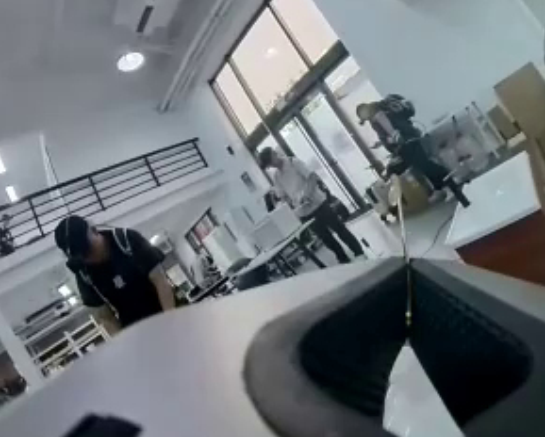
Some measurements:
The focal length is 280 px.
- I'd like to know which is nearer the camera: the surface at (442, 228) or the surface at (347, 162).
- The surface at (442, 228).
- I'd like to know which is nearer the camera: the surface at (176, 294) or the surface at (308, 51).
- The surface at (176, 294).
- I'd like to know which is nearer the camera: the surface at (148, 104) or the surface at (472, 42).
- The surface at (472, 42).
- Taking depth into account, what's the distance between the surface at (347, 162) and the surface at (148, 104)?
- 4.94 m.
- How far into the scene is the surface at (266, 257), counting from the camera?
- 2.51 m.
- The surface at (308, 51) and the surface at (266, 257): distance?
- 3.68 m.
